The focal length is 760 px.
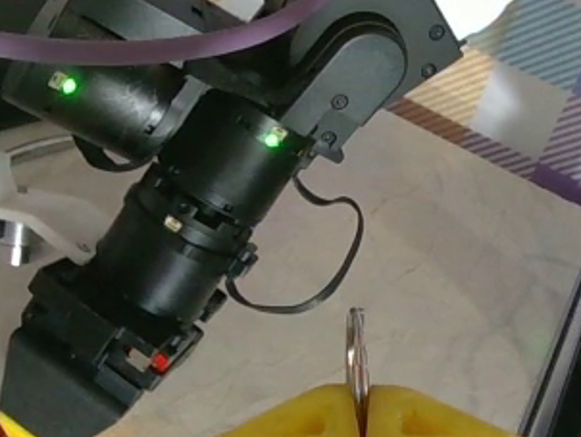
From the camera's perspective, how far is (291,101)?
0.956 ft

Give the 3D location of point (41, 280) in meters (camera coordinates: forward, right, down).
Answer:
(0.321, -0.101, 0.024)

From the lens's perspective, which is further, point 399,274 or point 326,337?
point 399,274

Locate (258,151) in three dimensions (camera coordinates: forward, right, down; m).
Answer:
(0.319, -0.013, -0.029)

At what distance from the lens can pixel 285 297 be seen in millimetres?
527

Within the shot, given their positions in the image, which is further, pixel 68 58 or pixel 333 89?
pixel 333 89

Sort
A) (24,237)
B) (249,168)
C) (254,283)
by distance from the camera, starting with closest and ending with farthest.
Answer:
(249,168)
(24,237)
(254,283)

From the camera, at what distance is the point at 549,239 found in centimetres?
67.1

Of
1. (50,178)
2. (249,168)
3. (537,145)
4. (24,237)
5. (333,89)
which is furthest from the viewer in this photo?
(537,145)

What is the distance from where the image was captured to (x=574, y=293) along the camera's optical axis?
0.61m

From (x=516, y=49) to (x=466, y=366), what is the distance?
412mm

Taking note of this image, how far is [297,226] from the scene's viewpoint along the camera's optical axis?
596 millimetres

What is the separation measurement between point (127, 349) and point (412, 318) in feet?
0.86

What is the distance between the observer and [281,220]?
595 mm

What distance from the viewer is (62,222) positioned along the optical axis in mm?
355

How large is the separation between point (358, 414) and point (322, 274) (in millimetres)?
474

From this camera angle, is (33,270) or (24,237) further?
(33,270)

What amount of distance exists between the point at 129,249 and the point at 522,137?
0.60 m

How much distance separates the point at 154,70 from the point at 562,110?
1.973 feet

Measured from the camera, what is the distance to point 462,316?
55.5 cm

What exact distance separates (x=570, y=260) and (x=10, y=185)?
47.7cm

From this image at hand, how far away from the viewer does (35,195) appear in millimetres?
366

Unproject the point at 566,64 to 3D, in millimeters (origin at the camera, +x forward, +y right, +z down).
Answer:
(765, 292, -162)
